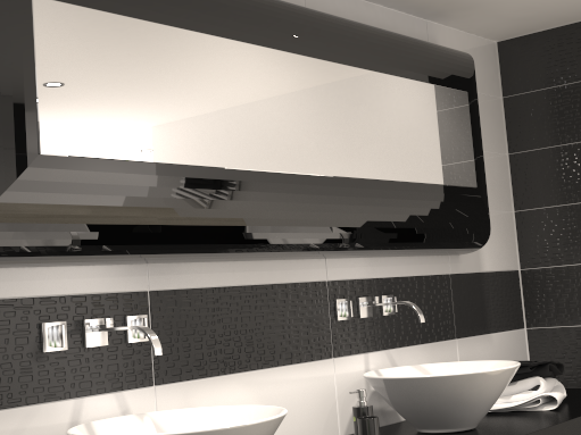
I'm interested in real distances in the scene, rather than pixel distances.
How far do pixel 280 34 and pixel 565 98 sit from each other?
1958 millimetres

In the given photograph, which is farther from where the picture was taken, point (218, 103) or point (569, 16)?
point (569, 16)

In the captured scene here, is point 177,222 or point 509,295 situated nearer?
point 177,222

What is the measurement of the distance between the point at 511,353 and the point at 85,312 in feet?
8.02

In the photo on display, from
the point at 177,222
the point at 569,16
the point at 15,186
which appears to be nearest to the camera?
the point at 15,186

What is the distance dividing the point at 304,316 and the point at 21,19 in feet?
5.03

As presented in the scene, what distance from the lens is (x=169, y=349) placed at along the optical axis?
3038 mm

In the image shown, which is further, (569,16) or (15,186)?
(569,16)

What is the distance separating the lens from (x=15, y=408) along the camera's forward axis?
262 cm

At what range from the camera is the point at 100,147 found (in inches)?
102

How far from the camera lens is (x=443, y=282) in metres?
4.27

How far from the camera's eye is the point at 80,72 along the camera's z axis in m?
2.56

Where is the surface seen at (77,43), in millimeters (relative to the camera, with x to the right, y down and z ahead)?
(-539, -442, 2561)

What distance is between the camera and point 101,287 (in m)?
2.87

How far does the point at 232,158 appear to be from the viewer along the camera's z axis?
2.96 metres

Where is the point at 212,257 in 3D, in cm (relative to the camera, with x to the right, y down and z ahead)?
(-24, 12, 309)

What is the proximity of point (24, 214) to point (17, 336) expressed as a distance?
1.28 feet

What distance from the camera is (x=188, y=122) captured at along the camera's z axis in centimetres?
283

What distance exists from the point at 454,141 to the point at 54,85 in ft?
6.26

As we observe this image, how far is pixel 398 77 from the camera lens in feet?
12.1

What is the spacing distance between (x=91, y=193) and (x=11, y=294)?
349 millimetres

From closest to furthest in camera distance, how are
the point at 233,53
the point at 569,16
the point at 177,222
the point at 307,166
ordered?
the point at 177,222
the point at 233,53
the point at 307,166
the point at 569,16

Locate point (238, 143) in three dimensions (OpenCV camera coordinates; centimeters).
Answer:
(-15, -22, 298)
